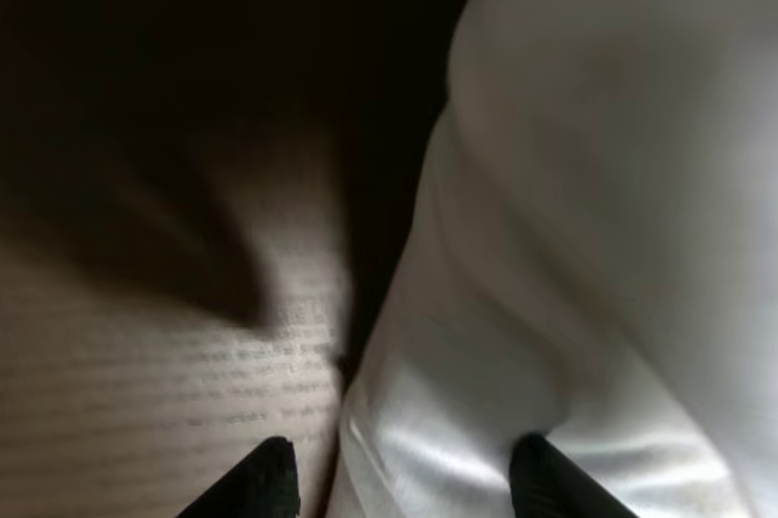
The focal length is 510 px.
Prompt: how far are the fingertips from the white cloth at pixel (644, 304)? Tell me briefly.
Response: 6.2 cm.

